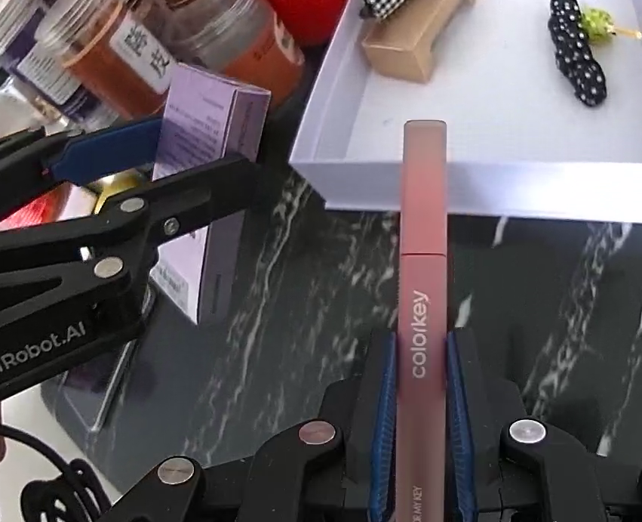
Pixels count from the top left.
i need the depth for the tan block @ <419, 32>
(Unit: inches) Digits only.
11.4
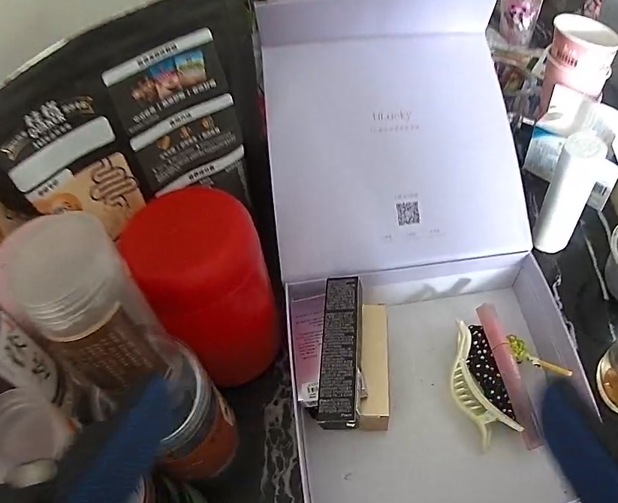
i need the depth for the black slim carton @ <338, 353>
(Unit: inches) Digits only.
12.5
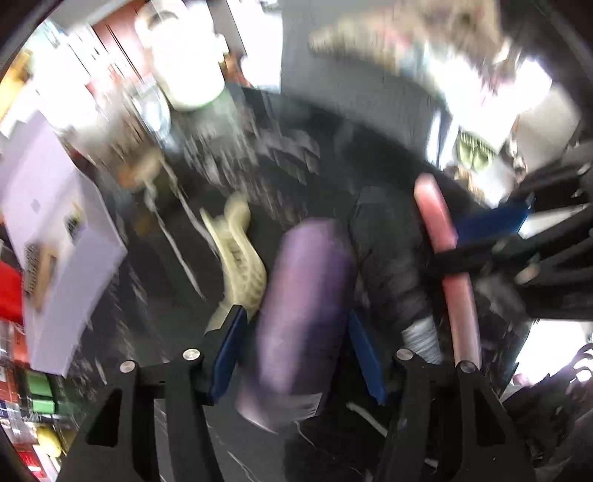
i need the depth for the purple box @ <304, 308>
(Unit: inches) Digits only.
4.1
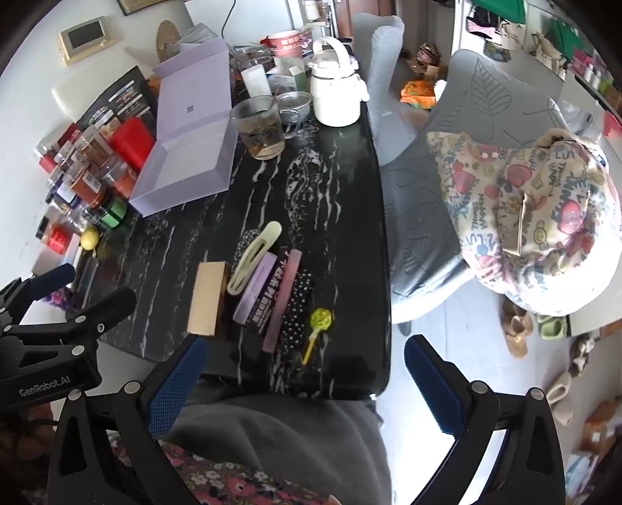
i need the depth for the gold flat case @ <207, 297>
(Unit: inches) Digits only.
11.6
